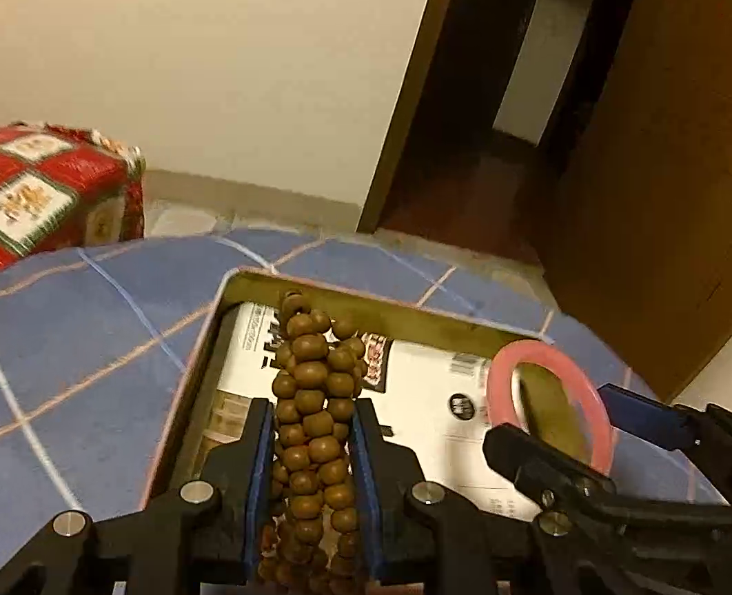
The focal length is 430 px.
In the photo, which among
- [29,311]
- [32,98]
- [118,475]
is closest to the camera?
[118,475]

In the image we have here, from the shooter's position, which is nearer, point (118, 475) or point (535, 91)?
point (118, 475)

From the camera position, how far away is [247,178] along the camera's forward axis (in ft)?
4.304

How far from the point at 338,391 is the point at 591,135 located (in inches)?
67.48

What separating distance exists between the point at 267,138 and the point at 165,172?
36.8cm

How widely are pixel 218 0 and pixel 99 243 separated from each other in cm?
94.4

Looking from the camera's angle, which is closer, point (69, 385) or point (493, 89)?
point (69, 385)

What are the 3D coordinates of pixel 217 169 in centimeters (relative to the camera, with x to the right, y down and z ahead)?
(-47.4, -41.9, 127.7)

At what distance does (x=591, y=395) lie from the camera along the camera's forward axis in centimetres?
18.0

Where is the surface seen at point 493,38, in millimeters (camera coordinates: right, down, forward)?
(911, -1704, 2367)

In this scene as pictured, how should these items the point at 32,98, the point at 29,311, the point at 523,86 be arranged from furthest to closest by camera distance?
the point at 523,86
the point at 32,98
the point at 29,311

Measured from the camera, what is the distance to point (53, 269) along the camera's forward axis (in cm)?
21.5

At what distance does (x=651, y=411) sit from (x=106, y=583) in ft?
0.688

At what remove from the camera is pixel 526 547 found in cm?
6.6

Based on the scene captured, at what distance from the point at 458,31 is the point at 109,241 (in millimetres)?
2712

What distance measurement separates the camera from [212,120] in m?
1.155

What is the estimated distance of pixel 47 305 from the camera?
0.640 ft

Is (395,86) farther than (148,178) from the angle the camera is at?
No

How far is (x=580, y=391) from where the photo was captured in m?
0.183

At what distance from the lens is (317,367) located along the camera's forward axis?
11.7 centimetres

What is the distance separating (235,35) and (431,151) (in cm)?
154.0

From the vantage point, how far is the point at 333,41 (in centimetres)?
103.5

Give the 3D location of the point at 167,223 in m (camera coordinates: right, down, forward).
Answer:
(-0.635, -0.242, 1.246)
